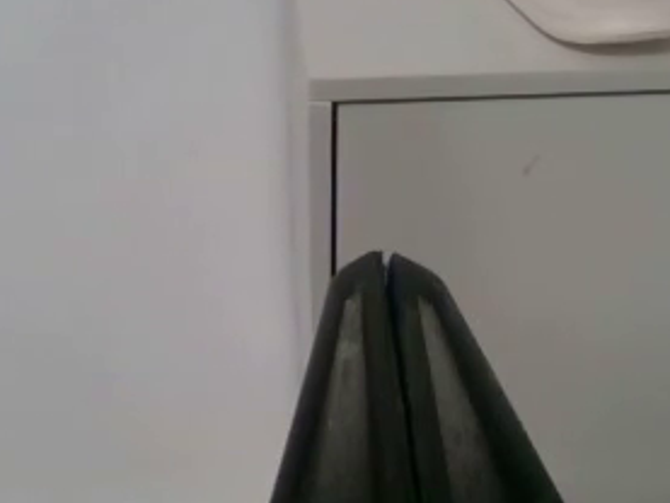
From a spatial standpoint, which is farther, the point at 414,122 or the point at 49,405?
the point at 49,405

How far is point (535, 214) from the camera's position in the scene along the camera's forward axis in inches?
13.69

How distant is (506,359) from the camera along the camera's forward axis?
0.398 m

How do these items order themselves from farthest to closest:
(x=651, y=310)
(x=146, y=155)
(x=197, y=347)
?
(x=197, y=347) > (x=146, y=155) > (x=651, y=310)

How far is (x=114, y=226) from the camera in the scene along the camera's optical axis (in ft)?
2.124

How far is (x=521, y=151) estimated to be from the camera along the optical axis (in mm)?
328

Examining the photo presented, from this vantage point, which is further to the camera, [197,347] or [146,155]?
[197,347]

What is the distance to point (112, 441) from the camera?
79.1 cm

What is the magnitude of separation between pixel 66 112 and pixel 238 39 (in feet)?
0.461

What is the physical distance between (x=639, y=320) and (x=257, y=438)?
0.503 meters

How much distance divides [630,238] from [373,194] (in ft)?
0.408

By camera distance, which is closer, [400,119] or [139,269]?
[400,119]

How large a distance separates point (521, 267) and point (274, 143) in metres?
0.298

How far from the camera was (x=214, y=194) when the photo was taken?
0.638 meters

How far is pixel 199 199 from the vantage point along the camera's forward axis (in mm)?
640

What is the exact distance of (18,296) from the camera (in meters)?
0.678

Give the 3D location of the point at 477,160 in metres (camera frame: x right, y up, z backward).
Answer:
(0.058, 0.037, -0.328)

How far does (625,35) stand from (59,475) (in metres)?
0.717

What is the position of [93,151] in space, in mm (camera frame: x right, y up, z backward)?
(-187, 77, -610)

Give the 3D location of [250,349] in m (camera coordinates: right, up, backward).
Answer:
(-0.080, -0.093, -0.734)

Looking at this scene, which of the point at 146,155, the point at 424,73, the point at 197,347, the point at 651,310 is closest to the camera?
the point at 424,73

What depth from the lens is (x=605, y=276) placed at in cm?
37.5

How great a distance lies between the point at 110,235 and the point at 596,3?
44.5 cm
